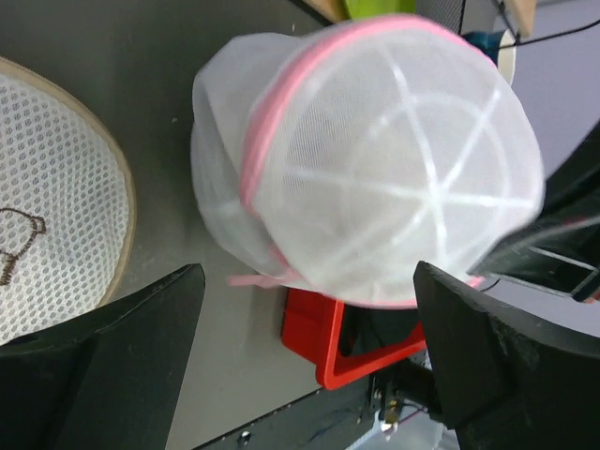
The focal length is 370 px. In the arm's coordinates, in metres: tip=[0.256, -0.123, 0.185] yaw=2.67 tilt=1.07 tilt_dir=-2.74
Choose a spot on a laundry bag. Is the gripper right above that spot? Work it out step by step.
Laundry bag: pixel (366, 149)
Going straight down, the gripper lands at: (139, 235)
Error right in the image ≈ 0.033 m
Error up in the image ≈ 0.050 m
Image right, in the arm's axes = (cos(yaw), sin(yaw)) = (cos(2.67), sin(2.67)) = (-0.891, 0.454)
Image up, in the arm's axes = (-sin(yaw), cos(yaw)) = (-0.454, -0.891)
Move = error right × image right + error up × image up = 0.033 × (-0.891, 0.454) + 0.050 × (-0.454, -0.891) = (-0.052, -0.030) m
New position = tip + move = (0.256, -0.123) + (-0.052, -0.030) = (0.204, -0.153) m
Distance to move = √((-0.052)² + (-0.030)²) = 0.060 m
Lined up (within 0.02 m)? 0.060 ≥ 0.02, so no
